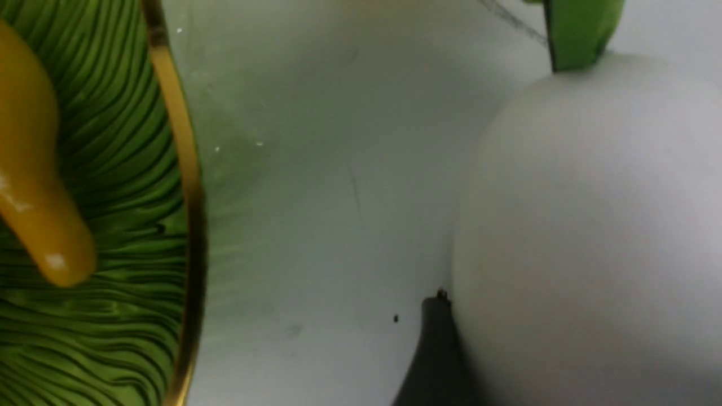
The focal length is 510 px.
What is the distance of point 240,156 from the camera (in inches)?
5.35

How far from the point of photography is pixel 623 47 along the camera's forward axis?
0.124 metres

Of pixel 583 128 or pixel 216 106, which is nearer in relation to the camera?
pixel 583 128

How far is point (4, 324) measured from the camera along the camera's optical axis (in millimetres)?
139

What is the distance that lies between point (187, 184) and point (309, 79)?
0.041 m

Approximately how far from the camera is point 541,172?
92mm

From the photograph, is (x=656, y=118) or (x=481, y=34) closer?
(x=656, y=118)

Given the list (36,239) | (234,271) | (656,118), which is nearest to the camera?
(656,118)

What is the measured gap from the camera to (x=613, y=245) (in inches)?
3.33

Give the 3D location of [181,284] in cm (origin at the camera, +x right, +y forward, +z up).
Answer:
(-5.0, 13.4, -1.9)

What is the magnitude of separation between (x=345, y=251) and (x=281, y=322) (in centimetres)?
2.6

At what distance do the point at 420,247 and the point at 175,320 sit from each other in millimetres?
67

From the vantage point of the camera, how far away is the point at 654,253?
8.3 cm

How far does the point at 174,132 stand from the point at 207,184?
1.5cm

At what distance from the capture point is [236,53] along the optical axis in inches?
5.27

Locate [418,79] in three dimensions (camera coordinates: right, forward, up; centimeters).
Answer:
(1.2, 12.9, 3.3)

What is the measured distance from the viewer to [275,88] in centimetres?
13.3

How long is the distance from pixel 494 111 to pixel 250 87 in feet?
0.207

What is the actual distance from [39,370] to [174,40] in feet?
0.316

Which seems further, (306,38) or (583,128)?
(306,38)

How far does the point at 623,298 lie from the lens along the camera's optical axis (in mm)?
84

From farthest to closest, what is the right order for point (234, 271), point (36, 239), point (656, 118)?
point (234, 271), point (36, 239), point (656, 118)

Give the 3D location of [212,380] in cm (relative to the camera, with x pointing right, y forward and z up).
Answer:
(-4.3, 14.0, -4.6)
